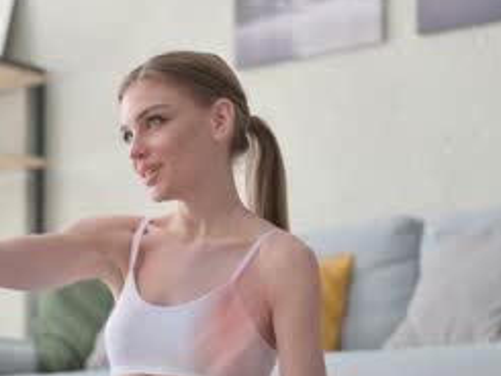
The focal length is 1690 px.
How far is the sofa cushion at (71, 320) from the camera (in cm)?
432.4
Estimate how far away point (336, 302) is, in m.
4.04
